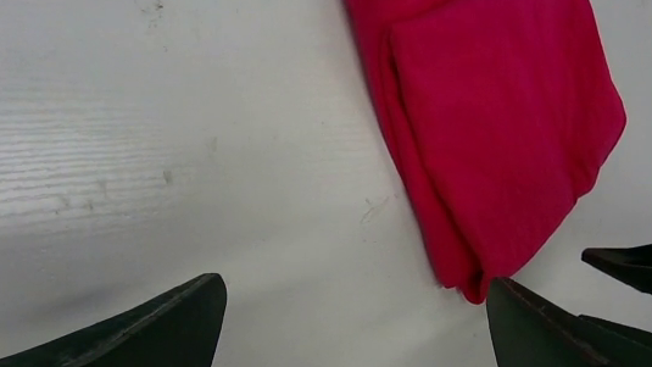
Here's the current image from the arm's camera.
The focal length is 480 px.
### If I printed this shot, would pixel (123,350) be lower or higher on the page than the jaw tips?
Lower.

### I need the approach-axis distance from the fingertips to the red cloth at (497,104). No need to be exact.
211 mm.

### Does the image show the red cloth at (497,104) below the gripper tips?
No.

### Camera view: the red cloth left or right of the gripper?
Right.

